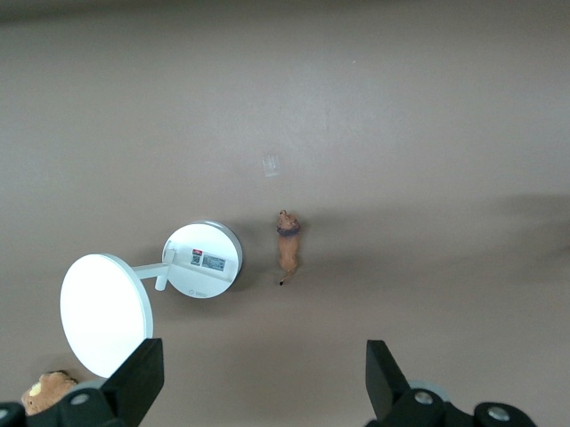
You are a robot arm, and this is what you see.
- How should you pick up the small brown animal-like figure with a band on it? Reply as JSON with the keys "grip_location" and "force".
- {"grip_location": "across the middle of the body", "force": "gentle"}
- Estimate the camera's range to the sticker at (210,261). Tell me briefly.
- Seen from the camera, the sticker at (210,261) lies at a depth of 52.7 cm.
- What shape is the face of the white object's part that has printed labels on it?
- Round, like a disc
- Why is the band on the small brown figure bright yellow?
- The band isn't bright yellow; it is a dark purplish-blue.
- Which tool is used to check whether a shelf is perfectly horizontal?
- A spirit level
